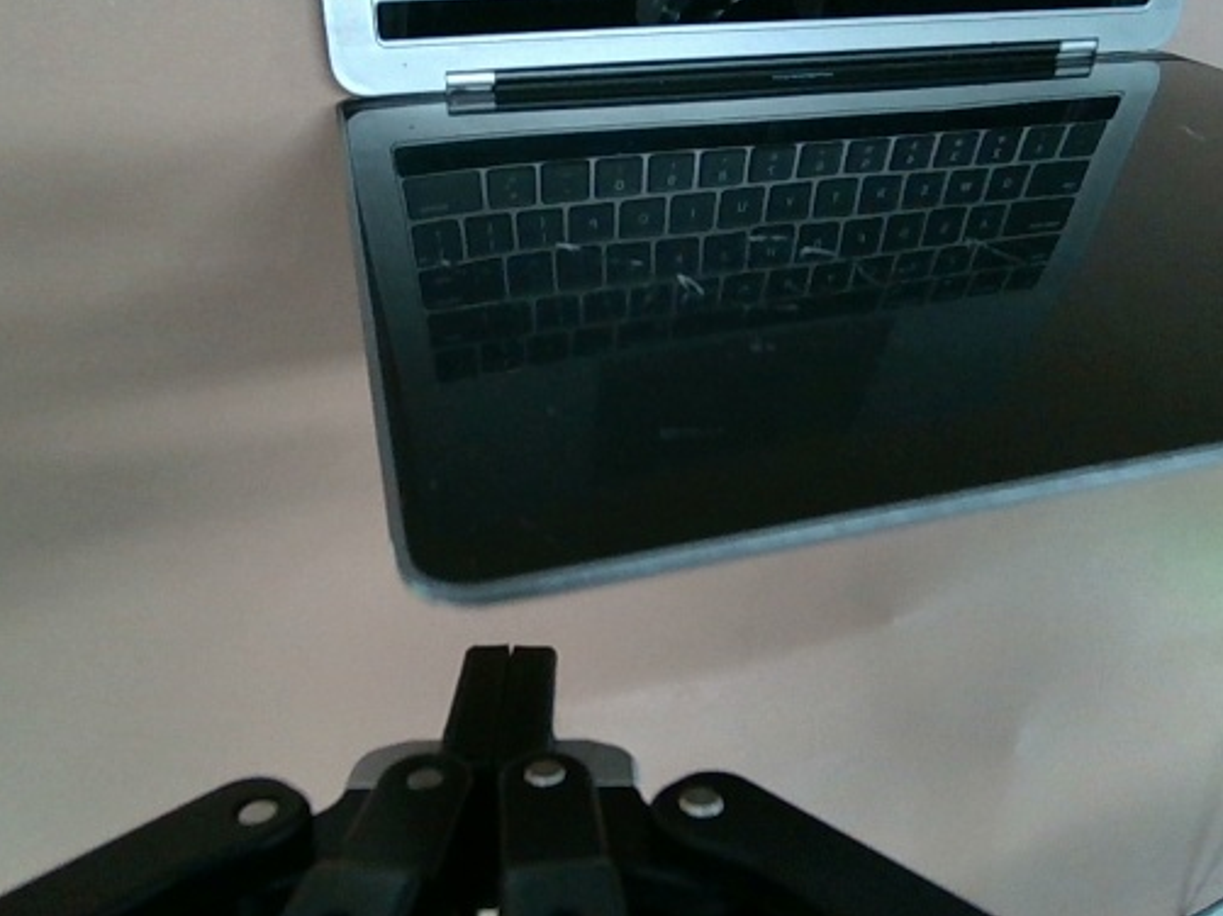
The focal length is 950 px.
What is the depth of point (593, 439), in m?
0.14
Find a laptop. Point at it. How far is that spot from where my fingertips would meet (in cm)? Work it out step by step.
Where the fingertips would meet: at (510, 701), depth ≈ 16.4 cm
Laptop: at (727, 47), depth ≈ 30.4 cm
Forward = object depth − fingertip depth = 30.4 − 16.4 = 14.0 cm
Right of the fingertips ≈ 6.1 cm
Down from the fingertips ≈ -15.8 cm
Total distance = √(forward² + right² + down²) = √(14.0² + 6.1² + (-15.8)²) = 22.0 cm
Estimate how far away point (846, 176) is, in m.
0.23
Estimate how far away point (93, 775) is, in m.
0.36
